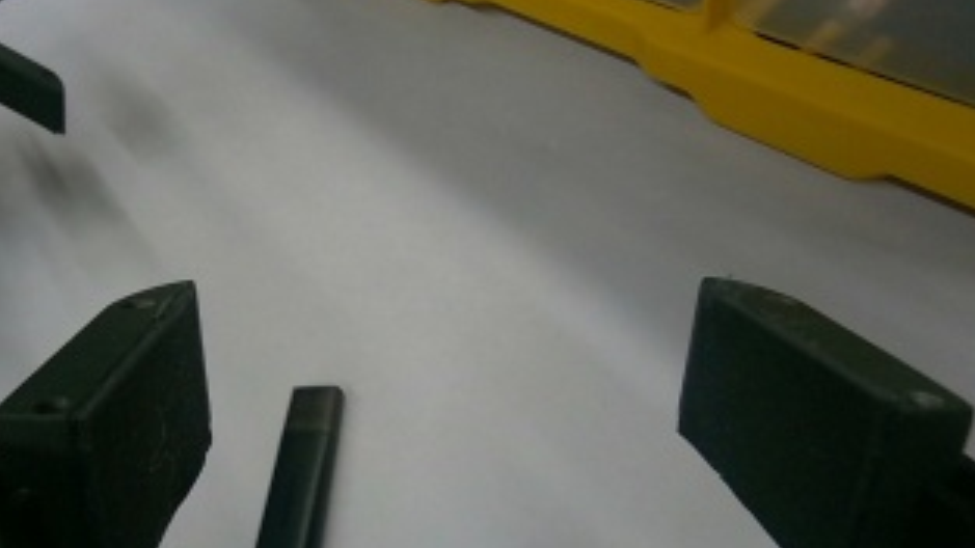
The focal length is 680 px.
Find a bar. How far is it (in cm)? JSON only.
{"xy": [300, 487], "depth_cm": 18.9}
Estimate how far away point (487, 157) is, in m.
0.249
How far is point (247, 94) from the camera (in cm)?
31.8
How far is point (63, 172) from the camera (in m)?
0.330
